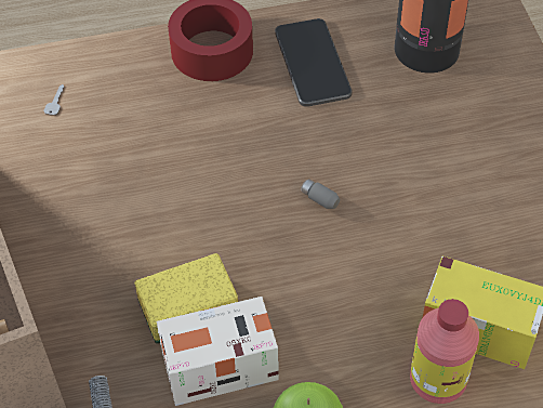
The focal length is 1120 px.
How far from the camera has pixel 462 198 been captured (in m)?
1.346

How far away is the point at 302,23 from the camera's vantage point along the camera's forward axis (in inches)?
59.71

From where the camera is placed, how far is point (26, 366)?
108.7cm

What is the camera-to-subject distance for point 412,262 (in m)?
1.292

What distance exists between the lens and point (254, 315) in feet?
3.837

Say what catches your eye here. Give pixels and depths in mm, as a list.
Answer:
- phone (313,62): 1473 mm
- plug (320,194): 1327 mm
- sponge (184,290): 1227 mm
- box (492,307): 1171 mm

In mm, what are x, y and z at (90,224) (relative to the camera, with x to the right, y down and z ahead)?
(-214, 24, 1331)

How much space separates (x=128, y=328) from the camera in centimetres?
124.6

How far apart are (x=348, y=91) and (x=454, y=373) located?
0.454 meters

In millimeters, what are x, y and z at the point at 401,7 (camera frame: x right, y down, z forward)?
(166, -250, 1418)

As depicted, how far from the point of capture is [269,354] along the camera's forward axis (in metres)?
1.153

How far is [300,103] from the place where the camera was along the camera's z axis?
1.437 m
